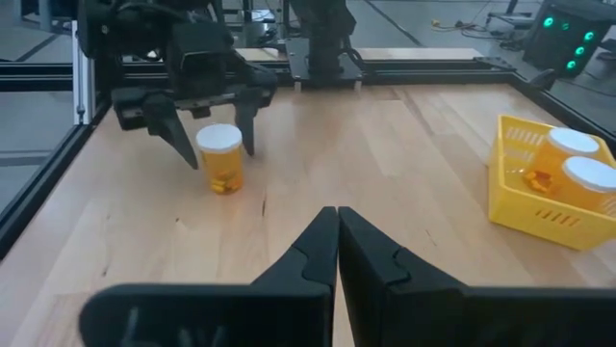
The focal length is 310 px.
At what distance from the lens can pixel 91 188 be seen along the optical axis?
1.111 feet

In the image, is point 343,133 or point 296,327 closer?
point 296,327

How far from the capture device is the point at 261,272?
27.1cm

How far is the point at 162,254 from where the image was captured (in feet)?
0.92

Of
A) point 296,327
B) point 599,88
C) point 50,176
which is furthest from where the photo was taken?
point 599,88

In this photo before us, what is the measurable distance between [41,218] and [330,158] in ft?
1.04

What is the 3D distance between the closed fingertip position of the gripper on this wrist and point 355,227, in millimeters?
25

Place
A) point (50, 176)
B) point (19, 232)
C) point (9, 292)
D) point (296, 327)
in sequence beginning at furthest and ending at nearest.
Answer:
point (50, 176) → point (19, 232) → point (9, 292) → point (296, 327)

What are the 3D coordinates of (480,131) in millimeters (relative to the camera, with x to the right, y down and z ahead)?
(265, -61, 465)

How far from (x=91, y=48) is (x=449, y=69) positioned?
583 mm

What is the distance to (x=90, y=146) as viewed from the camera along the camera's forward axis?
39.5cm

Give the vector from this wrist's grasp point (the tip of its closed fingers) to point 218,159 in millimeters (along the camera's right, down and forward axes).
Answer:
(-98, -31, 199)

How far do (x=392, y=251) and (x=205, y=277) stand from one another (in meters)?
0.23

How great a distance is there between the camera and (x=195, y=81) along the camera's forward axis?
0.32 metres

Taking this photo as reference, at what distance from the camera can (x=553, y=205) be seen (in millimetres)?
274

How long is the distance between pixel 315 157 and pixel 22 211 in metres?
0.32

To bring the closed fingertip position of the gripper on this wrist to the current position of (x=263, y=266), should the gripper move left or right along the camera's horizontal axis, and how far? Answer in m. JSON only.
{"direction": "left", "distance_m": 0.049}

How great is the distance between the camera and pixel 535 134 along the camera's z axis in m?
0.38

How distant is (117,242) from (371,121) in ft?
1.19

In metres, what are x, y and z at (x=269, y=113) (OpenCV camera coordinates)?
(-0.058, -0.091, 0.479)

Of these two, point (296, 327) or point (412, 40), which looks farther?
point (412, 40)

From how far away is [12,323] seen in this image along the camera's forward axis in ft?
0.75

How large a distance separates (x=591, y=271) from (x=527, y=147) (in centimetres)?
15.9

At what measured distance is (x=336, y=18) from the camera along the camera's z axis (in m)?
0.48

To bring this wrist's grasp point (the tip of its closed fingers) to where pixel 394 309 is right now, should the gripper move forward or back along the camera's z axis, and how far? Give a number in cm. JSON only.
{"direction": "back", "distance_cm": 5.3}

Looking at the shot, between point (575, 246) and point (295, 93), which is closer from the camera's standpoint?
point (575, 246)

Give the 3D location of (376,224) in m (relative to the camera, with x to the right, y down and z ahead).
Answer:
(0.073, 0.054, 0.319)
